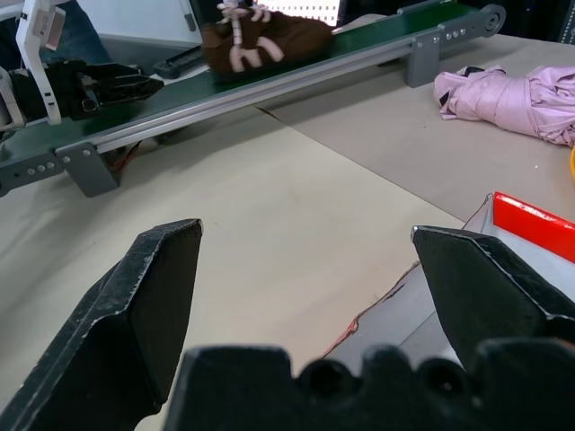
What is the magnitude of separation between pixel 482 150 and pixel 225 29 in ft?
1.033

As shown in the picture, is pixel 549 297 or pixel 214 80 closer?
pixel 549 297

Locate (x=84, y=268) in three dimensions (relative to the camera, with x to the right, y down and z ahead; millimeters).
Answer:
(-198, 55, 350)

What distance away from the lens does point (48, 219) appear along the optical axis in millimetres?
426

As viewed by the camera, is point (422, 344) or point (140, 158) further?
point (140, 158)

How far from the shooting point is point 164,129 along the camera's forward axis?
40.4cm

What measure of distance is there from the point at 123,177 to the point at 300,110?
0.839ft

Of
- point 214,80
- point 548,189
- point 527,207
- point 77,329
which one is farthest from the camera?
point 214,80

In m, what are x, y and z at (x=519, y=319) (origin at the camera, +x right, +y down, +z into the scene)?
(0.043, 0.019, 0.064)

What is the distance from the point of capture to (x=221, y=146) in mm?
474

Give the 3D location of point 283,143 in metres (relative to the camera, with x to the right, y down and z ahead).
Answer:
(0.000, -0.089, 0.453)

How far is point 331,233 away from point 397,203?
0.235 feet

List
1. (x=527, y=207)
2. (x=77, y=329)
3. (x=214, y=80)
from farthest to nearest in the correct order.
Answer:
(x=214, y=80) → (x=527, y=207) → (x=77, y=329)

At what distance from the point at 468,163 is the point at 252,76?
0.261m

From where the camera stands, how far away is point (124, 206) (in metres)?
0.417

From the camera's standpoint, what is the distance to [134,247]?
0.074 meters

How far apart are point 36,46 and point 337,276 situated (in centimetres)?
34.5

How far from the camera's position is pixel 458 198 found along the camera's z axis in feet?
1.061

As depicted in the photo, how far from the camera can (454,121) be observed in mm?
417

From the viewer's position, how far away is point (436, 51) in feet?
1.508

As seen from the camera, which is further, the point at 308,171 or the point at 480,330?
the point at 308,171

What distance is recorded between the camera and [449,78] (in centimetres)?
40.6

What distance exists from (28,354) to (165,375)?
29.5 centimetres
